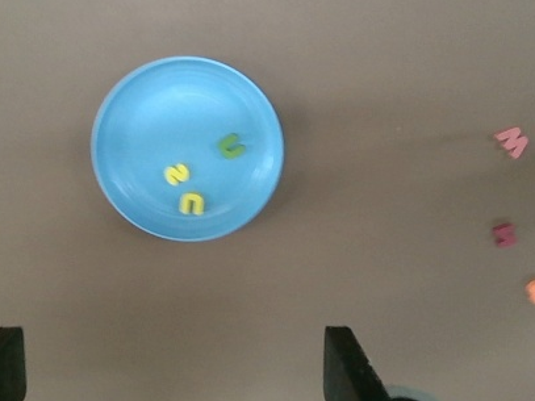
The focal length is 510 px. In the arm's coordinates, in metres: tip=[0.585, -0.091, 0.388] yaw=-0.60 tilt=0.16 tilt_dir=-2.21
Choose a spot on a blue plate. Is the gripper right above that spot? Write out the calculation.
Blue plate: at (150, 107)
Where the gripper would land: (200, 113)
Offset right in the image ≈ -0.052 m
Offset up in the image ≈ 0.008 m
Image right, in the arm's axes = (cos(yaw), sin(yaw)) = (cos(-0.60), sin(-0.60)) = (0.825, -0.565)
Image up, in the arm's axes = (-sin(yaw), cos(yaw)) = (0.565, 0.825)
Move = offset right · image right + offset up · image up = -0.052 · (0.825, -0.565) + 0.008 · (0.565, 0.825) = (-0.038, 0.036) m
Target = tip + move = (0.585, -0.091) + (-0.038, 0.036) = (0.547, -0.055) m
Distance to move = √((-0.038)² + 0.036²) = 0.052 m
Lined up (within 0.02 m)? 0.052 ≥ 0.02, so no
